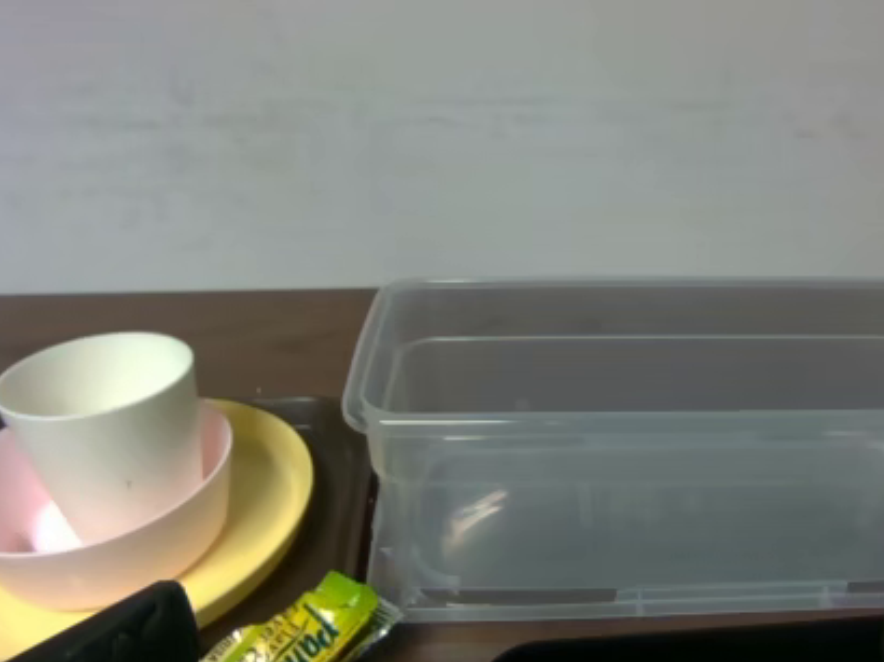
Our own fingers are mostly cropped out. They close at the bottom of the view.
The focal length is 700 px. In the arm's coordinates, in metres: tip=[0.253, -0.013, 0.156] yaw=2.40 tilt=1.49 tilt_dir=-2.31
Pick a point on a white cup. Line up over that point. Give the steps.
White cup: pixel (136, 406)
Where the gripper would land: below the image
Gap right in the image: about -0.161 m
Gap up in the image: about 0.175 m
Image right, in the arm's axes = (cos(yaw), sin(yaw)) = (cos(2.40), sin(2.40)) = (-0.737, 0.675)
Image up, in the arm's axes = (-sin(yaw), cos(yaw)) = (-0.675, -0.737)
Move = gap right * image right + gap up * image up = -0.161 * (-0.737, 0.675) + 0.175 * (-0.675, -0.737) = (0.001, -0.238) m
Goal = tip + move = (0.253, -0.013) + (0.001, -0.238) = (0.254, -0.251) m
Length of the move = sqrt(0.001^2 + (-0.238)^2) = 0.238 m
Lined up before the move (within 0.02 m)? 0.238 >= 0.02, so no
